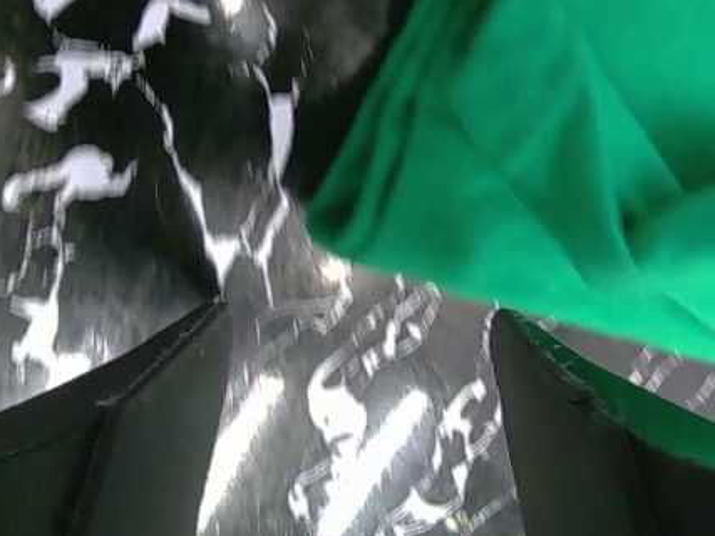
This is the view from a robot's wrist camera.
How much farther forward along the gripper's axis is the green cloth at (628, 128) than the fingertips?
around 41 millimetres
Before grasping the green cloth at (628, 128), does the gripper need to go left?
nope
